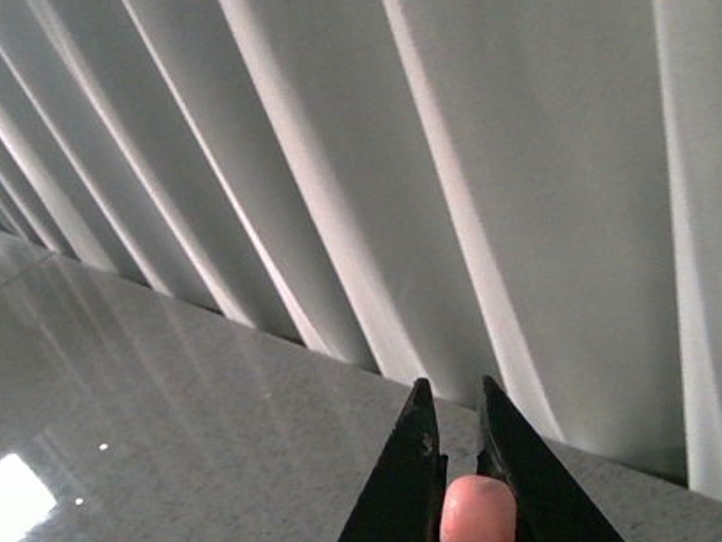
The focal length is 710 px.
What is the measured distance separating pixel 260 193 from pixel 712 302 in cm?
37.9

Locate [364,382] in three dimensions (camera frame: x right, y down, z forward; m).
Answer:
(0.004, 0.105, 0.676)

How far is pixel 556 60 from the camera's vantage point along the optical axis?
34.6 cm

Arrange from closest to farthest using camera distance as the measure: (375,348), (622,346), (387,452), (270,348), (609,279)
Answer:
(387,452) → (609,279) → (622,346) → (375,348) → (270,348)

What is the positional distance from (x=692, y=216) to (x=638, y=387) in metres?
0.198

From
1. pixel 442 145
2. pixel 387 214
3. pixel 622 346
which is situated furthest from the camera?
pixel 387 214

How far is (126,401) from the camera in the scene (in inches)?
31.37

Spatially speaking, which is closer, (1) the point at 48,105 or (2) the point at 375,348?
(2) the point at 375,348

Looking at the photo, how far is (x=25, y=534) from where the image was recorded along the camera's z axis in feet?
2.211

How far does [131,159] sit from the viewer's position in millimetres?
705

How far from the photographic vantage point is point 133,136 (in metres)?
0.683

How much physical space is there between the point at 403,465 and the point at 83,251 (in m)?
1.162

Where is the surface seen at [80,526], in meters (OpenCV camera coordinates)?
(-0.257, 0.234, 0.655)

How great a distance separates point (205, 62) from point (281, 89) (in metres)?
0.101

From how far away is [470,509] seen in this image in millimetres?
74

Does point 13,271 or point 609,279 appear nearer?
point 609,279

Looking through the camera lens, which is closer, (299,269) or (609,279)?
(609,279)

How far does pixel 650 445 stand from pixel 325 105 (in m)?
0.330

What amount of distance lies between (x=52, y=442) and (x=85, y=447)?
6.0 cm

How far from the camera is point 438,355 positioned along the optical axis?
23.23 inches

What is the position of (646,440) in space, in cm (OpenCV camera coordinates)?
(20.3, 12.0, 49.9)

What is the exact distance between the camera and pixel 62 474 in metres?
0.729

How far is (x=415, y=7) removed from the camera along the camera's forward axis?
0.342 metres
